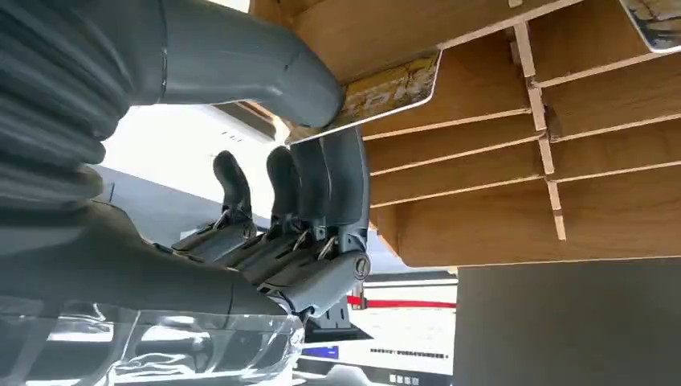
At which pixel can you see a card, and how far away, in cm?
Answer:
(385, 92), 12.2cm
